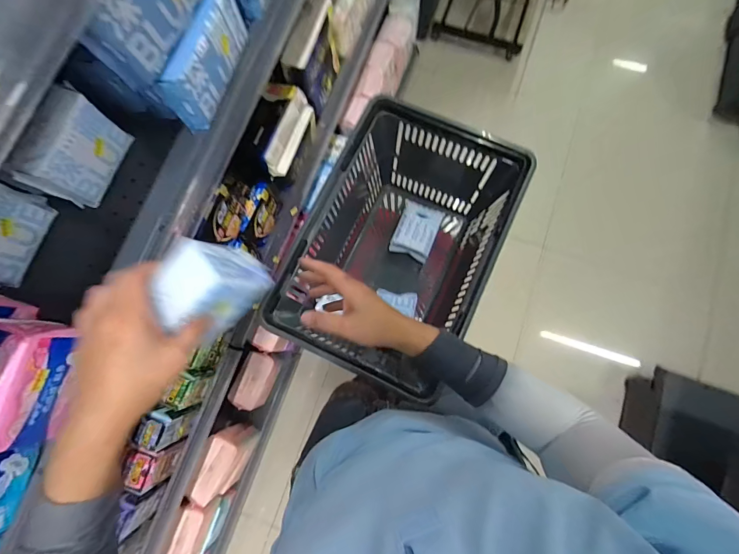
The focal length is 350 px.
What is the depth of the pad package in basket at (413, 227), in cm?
79.6
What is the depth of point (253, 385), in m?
0.963
